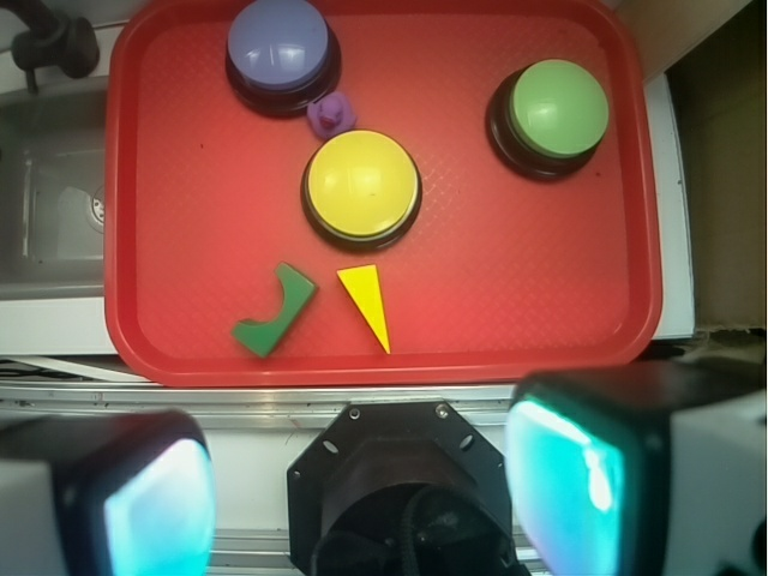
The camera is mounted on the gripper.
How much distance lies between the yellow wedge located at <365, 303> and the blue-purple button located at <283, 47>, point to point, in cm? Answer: 18.2
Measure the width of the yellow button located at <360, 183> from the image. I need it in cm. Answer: 7.9
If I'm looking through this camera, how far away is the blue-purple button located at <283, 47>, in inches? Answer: 10.3
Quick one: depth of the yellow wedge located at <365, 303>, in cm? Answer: 26.2
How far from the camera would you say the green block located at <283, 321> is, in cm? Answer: 26.3
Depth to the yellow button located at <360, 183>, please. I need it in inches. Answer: 10.2
